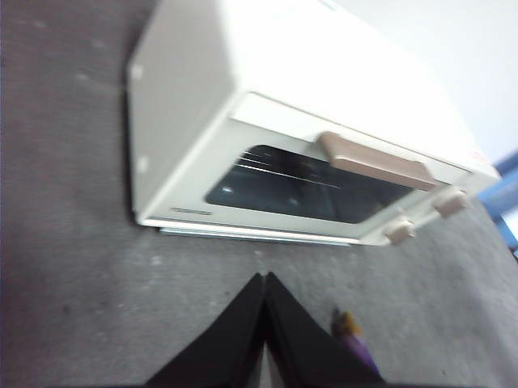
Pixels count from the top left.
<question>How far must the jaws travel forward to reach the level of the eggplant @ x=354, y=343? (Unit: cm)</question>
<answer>about 22.2 centimetres</answer>
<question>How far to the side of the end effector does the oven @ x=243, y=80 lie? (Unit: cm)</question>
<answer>left 1.4 centimetres</answer>
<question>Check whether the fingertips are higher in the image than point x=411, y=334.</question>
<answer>yes</answer>
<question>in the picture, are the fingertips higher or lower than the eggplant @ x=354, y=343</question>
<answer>higher</answer>
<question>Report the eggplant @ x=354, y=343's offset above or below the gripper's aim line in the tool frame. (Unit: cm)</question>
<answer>down 22.9 centimetres</answer>
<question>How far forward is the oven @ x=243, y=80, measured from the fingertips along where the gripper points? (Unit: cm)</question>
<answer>about 12.6 centimetres</answer>
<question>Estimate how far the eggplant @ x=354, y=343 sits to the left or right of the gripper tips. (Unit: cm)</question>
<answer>right 9.8 centimetres</answer>
